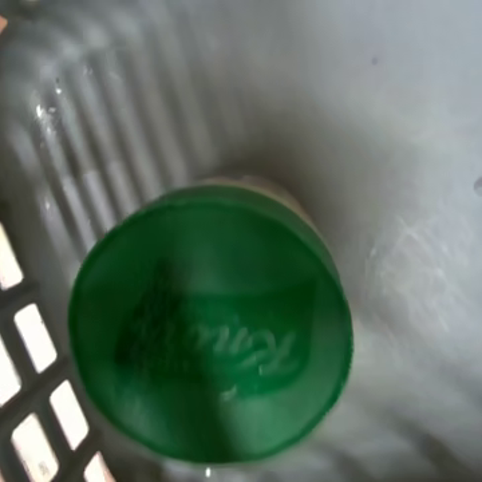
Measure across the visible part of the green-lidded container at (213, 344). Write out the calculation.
Real size ≈ 6.3 cm
Opposite edges: (80, 373), (339, 282)
Apparent size = sqrt((339 - 80)^2 + (373 - 282)^2) = 275 px
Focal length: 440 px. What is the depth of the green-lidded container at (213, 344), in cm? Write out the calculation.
Distance from the camera = focal length * real size / apparent size = 440 * 6.3 / 275 = 10.1 cm
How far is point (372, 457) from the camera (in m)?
0.189
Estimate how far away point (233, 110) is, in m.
0.167
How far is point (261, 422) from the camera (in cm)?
10.0
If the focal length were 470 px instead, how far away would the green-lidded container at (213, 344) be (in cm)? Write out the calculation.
Distance from the camera = focal length * real size / apparent size = 470 * 6.3 / 275 = 10.8 cm
